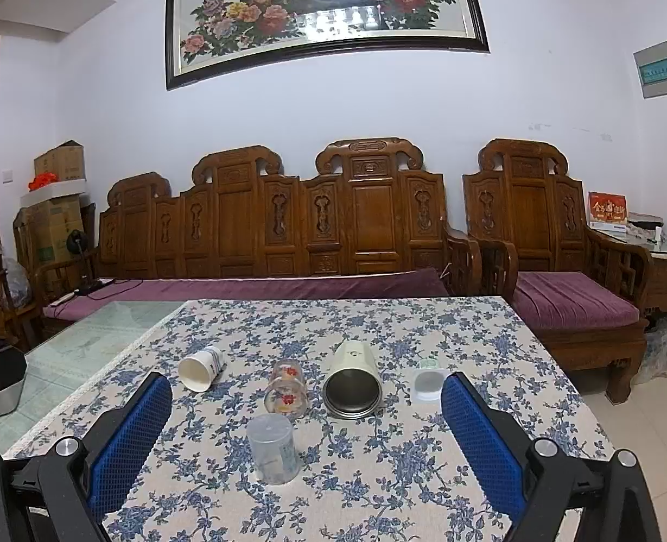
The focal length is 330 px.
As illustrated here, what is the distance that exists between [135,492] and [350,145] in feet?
5.24

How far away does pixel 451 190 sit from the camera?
1570 millimetres

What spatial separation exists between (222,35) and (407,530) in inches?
84.89

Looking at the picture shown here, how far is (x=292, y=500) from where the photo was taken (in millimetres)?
335

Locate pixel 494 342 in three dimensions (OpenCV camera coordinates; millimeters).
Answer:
(358, 154, 668)

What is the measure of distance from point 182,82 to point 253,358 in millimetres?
1743

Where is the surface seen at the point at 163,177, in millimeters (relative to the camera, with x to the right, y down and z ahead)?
(-1014, -573, 1775)

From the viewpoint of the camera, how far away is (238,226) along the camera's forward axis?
66.92 inches

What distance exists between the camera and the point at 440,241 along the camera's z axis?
1536 mm

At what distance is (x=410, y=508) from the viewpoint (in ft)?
1.02

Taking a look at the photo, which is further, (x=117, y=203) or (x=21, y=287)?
(x=117, y=203)

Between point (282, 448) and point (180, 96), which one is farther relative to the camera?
point (180, 96)

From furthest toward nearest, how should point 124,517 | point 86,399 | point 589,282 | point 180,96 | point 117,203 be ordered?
point 117,203 → point 180,96 → point 589,282 → point 86,399 → point 124,517

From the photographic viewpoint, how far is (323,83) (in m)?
1.53

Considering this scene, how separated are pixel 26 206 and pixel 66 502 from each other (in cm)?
253.2

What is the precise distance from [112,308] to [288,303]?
0.68 meters

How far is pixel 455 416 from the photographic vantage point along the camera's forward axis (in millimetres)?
102

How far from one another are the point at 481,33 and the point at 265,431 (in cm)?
192.7

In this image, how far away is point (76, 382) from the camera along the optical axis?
1.855 ft

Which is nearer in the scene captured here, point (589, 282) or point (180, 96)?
point (589, 282)

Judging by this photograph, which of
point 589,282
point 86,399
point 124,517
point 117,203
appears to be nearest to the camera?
point 124,517

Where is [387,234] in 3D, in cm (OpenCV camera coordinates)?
(25.8, -17.5, 158.5)

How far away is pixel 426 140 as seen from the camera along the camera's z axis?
153.1 centimetres
